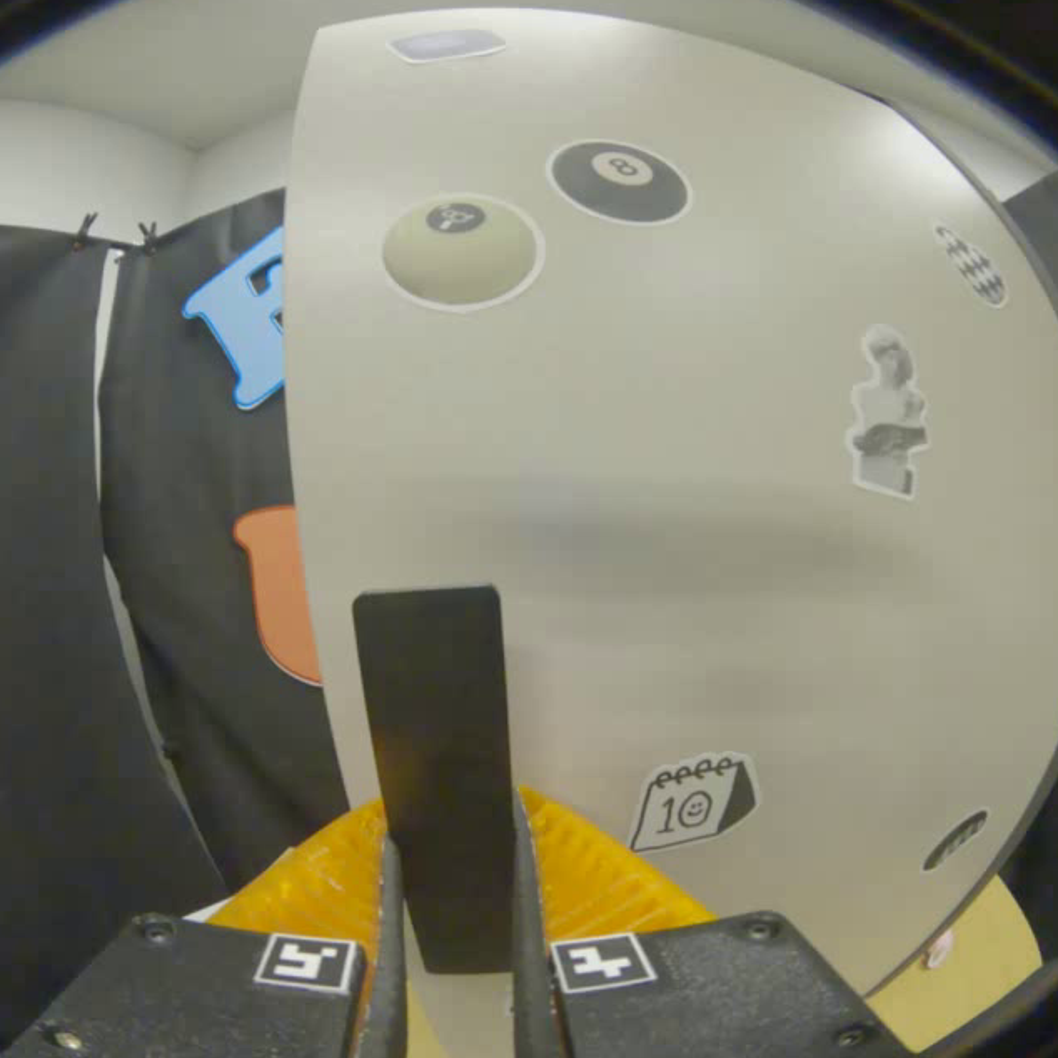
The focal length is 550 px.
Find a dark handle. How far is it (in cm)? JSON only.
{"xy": [434, 761], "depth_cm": 12.1}
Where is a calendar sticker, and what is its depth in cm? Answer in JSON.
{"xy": [691, 801], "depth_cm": 15.5}
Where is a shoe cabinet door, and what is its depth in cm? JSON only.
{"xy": [706, 528], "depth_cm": 14.0}
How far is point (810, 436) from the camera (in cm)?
13.3
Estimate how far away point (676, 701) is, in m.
0.149
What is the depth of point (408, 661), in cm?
11.8
